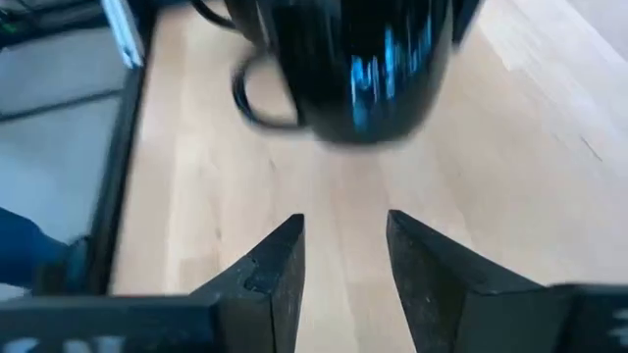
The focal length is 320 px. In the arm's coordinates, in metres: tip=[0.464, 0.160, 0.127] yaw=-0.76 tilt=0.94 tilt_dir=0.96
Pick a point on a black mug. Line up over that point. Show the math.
Black mug: pixel (358, 49)
Where the gripper would land: (368, 305)
Gap right in the image ≈ 0.012 m (as if seen from straight overhead; perspective puts the point's pixel left of the landing spot)
Gap up in the image ≈ 0.080 m
Image right, in the arm's axes = (cos(yaw), sin(yaw)) = (cos(-0.76), sin(-0.76)) = (0.725, -0.689)
Image up, in the arm's axes = (-sin(yaw), cos(yaw)) = (0.689, 0.725)
Move = gap right × image right + gap up × image up = 0.012 × (0.725, -0.689) + 0.080 × (0.689, 0.725) = (0.064, 0.050) m
New position = tip + move = (0.464, 0.160) + (0.064, 0.050) = (0.528, 0.210) m
Length of the move = √(0.064² + 0.050²) = 0.081 m
Lined up already (within 0.02 m)? 0.081 ≥ 0.02, so no
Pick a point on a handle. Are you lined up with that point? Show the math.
Handle: pixel (226, 21)
Where the gripper would land: (368, 305)
Gap right in the image ≈ -0.120 m
Gap up in the image ≈ 0.277 m
Image right, in the arm's axes = (cos(yaw), sin(yaw)) = (cos(-0.76), sin(-0.76)) = (0.725, -0.689)
Image up, in the arm's axes = (-sin(yaw), cos(yaw)) = (0.689, 0.725)
Move = gap right × image right + gap up × image up = -0.120 × (0.725, -0.689) + 0.277 × (0.689, 0.725) = (0.104, 0.284) m
New position = tip + move = (0.464, 0.160) + (0.104, 0.284) = (0.568, 0.444) m
Length of the move = √(0.104² + 0.284²) = 0.302 m
Lined up (within 0.02 m)? 0.302 ≥ 0.02, so no
